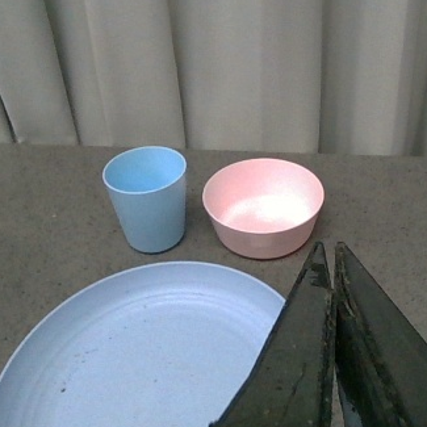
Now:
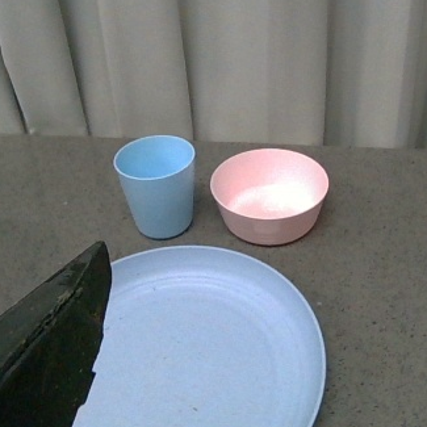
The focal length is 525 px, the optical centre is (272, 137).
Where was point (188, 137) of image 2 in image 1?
[180, 145]
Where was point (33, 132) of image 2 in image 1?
[21, 141]
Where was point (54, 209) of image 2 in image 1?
[42, 222]
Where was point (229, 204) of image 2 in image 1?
[221, 217]
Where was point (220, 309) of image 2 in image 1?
[212, 327]
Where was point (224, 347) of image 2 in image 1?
[216, 368]
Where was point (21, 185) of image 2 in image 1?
[9, 197]
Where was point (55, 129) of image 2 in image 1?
[44, 137]
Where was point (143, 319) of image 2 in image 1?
[133, 339]
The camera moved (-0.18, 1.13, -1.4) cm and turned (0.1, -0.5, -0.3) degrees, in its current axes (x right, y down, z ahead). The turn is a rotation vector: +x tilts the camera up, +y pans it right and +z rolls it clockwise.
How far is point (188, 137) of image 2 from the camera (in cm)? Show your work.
In image 1: (180, 145)
Lens distortion: small
Corrected for the turn = (180, 145) rotated by (-0.1, 0.5, 0.3) degrees = (185, 145)
Parallax in y = 145 − 137 = 8 px, too small to triangulate
Depth ≈ 70.3 cm
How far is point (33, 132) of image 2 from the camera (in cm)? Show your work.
In image 1: (21, 141)
Lens distortion: small
Corrected for the turn = (21, 141) rotated by (-0.1, 0.5, 0.3) degrees = (27, 141)
Parallax in y = 141 − 132 = 9 px, too small to triangulate
Depth ≈ 70.7 cm
